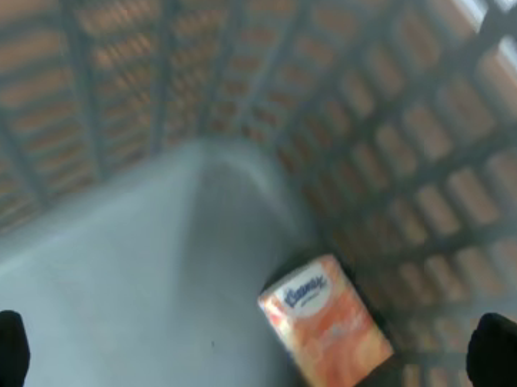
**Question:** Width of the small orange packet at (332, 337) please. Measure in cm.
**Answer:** 5.5 cm

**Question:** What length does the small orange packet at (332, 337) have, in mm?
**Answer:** 77 mm

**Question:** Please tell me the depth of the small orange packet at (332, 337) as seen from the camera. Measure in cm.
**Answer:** 28.2 cm

